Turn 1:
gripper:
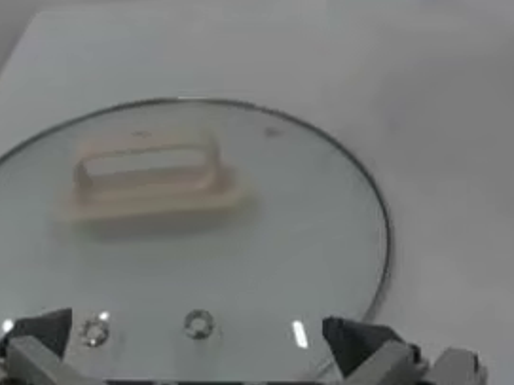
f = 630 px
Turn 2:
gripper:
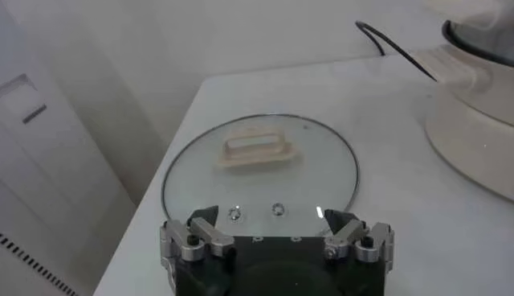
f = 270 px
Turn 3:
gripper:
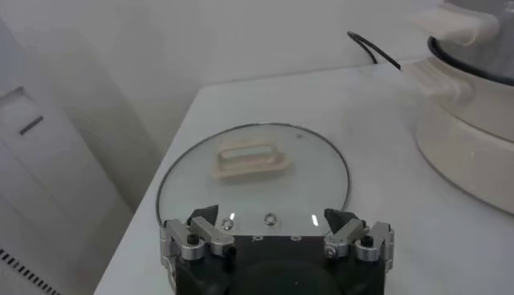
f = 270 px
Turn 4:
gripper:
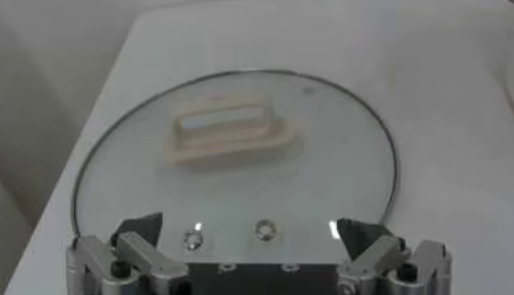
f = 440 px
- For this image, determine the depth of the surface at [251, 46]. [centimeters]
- ~54.3 cm.
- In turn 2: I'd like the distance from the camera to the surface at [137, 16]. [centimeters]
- ~60.2 cm.
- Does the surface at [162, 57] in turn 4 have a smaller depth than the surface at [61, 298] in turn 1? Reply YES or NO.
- NO.
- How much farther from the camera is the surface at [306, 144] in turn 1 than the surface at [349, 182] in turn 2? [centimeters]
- 10.0 cm.
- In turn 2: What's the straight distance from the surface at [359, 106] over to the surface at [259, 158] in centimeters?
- ~24.9 cm.
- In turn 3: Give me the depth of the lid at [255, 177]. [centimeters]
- ~39.3 cm.
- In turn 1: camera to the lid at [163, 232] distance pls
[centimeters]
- ~37.9 cm.
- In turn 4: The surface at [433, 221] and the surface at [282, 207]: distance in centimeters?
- ~11.0 cm.
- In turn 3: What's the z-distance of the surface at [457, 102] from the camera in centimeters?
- ~28.8 cm.
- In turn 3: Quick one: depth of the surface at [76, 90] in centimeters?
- ~70.5 cm.
